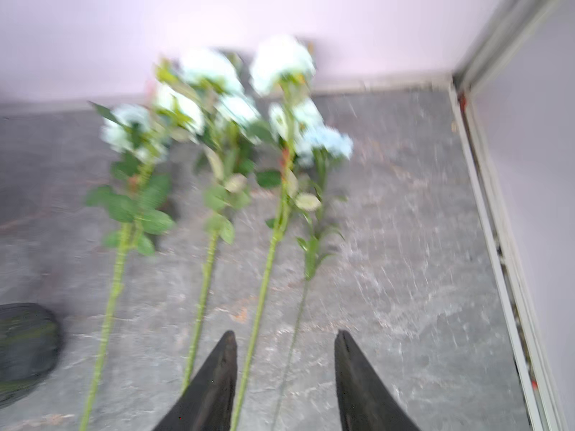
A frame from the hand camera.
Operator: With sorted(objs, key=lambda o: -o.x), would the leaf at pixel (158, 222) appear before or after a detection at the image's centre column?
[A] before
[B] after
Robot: B
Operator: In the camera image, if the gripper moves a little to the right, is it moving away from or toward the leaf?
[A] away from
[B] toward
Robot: A
